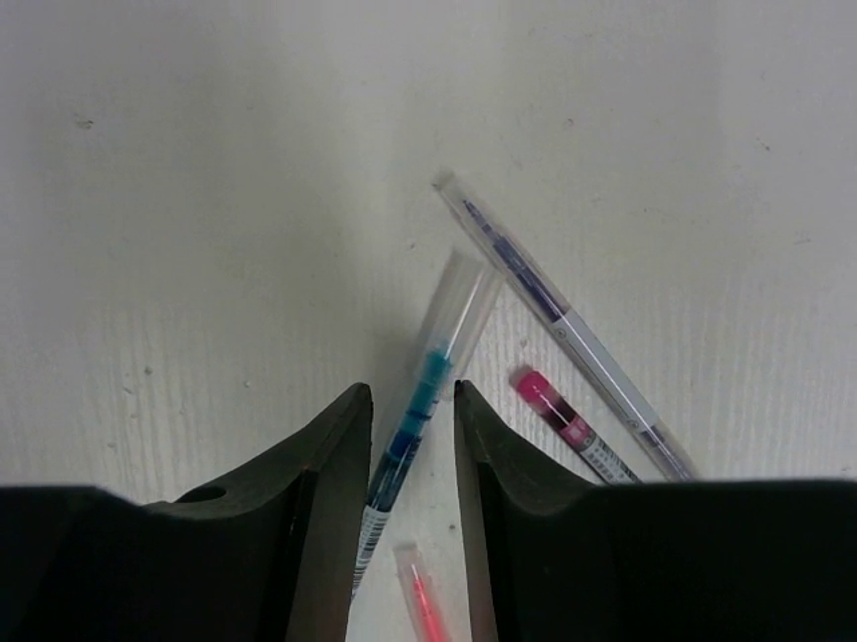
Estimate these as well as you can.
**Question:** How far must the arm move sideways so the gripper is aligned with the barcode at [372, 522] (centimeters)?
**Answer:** For the barcode at [372, 522]: 1.4 cm left.

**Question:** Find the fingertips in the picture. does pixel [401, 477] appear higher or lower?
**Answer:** In the picture, pixel [401, 477] appears lower than the fingertips.

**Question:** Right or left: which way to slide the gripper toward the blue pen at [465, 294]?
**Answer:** For the blue pen at [465, 294], it's right.

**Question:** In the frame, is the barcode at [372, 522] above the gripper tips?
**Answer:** No.

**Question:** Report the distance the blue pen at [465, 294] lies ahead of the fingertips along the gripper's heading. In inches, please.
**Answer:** Around 1.3 in forward.

